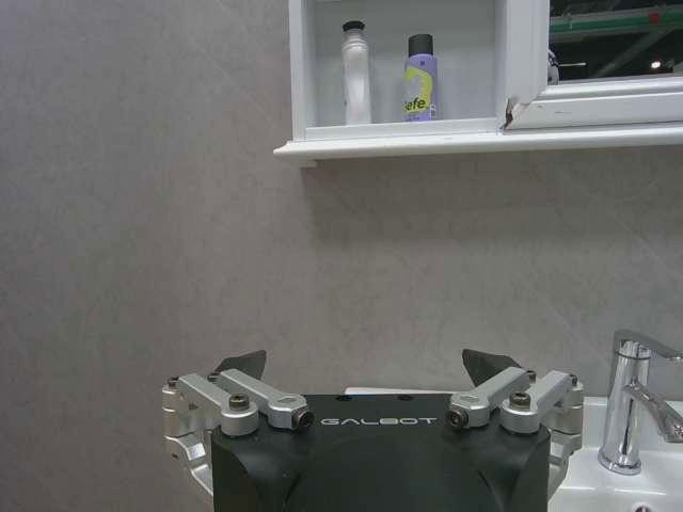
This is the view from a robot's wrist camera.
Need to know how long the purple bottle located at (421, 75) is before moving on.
11.0 centimetres
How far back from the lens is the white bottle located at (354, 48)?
54.9 centimetres
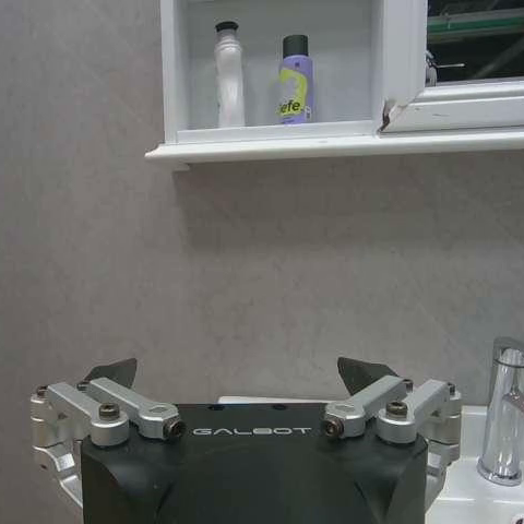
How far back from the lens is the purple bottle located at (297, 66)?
53.2 centimetres
